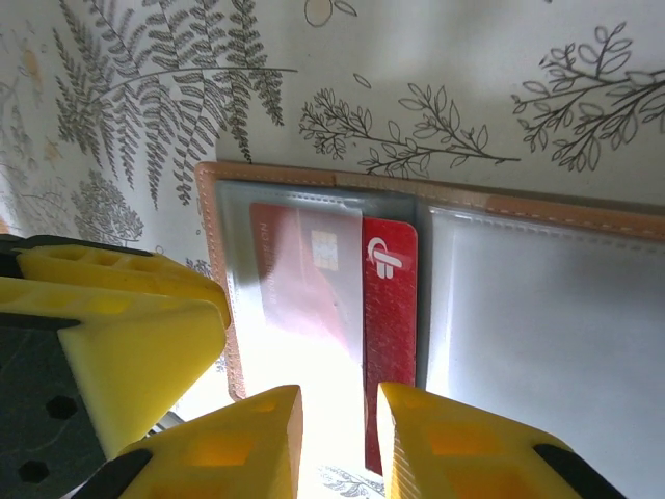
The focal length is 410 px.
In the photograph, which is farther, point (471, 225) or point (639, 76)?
point (471, 225)

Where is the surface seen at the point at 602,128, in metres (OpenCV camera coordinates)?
(0.051, -0.023, 0.076)

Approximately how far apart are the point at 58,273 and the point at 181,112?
0.07m

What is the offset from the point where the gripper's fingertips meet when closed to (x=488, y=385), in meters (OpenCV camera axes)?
(0.039, 0.000, 0.012)

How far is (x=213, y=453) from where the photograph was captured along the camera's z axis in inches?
2.81

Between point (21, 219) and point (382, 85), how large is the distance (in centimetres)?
30.8

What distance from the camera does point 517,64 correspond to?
0.08m

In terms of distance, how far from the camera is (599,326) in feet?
0.28

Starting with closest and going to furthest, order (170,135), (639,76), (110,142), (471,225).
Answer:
(639,76)
(471,225)
(170,135)
(110,142)

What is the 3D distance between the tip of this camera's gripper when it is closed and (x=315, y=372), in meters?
0.05

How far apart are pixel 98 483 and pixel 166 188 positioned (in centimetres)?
13.1

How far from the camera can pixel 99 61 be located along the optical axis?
16.6cm

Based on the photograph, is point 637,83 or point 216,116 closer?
point 637,83

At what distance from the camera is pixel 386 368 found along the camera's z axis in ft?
0.40

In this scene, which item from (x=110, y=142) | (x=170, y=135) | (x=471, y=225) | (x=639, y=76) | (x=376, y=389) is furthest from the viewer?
(x=110, y=142)

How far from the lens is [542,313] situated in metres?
0.09

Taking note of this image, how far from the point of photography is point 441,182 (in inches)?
3.86

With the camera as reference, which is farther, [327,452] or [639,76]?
[327,452]

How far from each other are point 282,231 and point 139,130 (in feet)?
0.28

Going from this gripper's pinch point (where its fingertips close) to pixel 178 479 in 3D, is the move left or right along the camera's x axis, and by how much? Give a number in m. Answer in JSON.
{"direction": "left", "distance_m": 0.024}

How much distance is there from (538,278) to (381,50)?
0.210 feet

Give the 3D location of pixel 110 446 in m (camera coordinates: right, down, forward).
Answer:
(-0.053, 0.046, 0.094)

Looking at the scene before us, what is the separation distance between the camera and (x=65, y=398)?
89mm

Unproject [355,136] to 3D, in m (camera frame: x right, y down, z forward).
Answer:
(0.005, -0.030, 0.108)

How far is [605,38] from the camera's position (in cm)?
7.1

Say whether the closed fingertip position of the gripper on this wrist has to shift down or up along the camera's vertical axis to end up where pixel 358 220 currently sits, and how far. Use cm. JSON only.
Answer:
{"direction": "up", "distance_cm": 4.3}

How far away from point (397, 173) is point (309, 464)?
5.32 inches
